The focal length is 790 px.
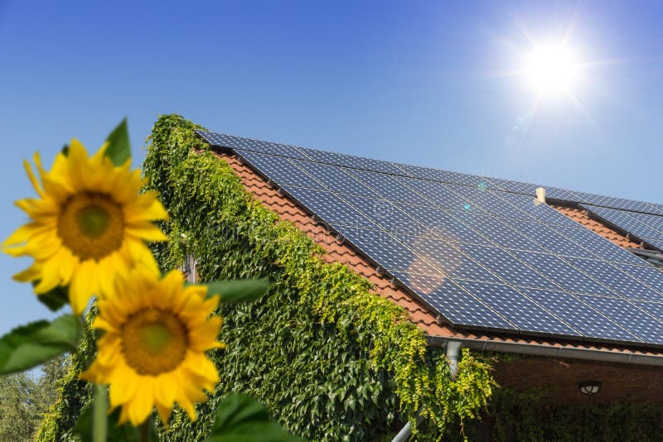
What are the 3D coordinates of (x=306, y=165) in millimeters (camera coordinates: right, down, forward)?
(-454, -1005, 14133)

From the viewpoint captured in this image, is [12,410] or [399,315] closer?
[399,315]

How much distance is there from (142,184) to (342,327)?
8534 millimetres

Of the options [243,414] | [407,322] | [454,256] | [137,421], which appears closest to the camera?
[137,421]

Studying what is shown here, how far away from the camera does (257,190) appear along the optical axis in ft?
40.8

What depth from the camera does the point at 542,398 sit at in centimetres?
1205

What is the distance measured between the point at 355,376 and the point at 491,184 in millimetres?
8416

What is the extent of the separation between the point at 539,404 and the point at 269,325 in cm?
439

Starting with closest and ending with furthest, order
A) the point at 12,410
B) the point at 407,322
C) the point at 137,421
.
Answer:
the point at 137,421 < the point at 407,322 < the point at 12,410

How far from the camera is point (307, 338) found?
33.9 ft

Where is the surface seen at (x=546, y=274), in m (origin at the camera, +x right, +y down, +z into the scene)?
(3.17, 0.79, 11.59)

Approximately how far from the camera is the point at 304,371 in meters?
10.3

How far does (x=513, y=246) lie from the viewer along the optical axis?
40.7 feet

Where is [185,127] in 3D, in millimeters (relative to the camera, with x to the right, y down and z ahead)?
(-2756, -1772, 14820)

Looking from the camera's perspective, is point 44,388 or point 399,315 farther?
point 44,388

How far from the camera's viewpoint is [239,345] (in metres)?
11.5

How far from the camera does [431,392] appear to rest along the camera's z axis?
29.0 ft

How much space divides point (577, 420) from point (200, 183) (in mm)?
7202

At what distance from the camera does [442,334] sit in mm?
9078

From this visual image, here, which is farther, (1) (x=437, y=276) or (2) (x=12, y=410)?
(2) (x=12, y=410)

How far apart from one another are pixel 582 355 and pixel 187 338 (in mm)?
9194

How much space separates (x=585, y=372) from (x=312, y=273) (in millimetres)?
4288

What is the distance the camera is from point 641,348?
10.3m
